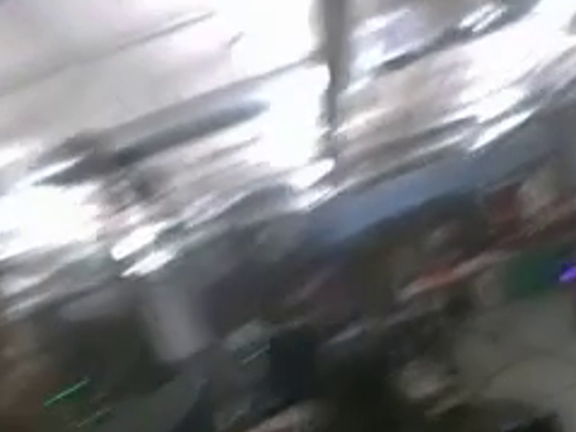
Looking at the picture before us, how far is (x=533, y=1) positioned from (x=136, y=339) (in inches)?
125.29

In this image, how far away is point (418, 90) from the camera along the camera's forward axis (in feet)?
16.449

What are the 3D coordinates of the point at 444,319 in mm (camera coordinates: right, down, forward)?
(981, 648, 4795)

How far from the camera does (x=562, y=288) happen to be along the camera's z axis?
4.765m

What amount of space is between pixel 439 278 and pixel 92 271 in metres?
2.093

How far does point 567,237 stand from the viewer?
4797 millimetres

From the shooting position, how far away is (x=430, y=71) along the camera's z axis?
5025 mm

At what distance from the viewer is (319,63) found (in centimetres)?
490.4

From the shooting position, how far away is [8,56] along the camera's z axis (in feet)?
13.636

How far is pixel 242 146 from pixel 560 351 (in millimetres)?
2319

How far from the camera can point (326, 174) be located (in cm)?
495.4

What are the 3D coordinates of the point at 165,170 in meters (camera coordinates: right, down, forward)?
(-0.736, -0.267, 4.892)

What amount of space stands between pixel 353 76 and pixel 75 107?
168.0 centimetres

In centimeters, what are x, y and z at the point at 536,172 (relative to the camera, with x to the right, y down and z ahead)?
(156.1, -26.9, 485.8)

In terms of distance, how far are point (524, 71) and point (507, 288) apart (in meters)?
1.369

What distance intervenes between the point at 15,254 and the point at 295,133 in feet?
5.931

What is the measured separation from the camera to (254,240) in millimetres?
4850

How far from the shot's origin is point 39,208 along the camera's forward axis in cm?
471.8

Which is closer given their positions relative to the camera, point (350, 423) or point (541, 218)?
point (350, 423)

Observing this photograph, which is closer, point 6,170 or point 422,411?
point 422,411

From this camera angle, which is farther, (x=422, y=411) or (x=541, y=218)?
(x=541, y=218)
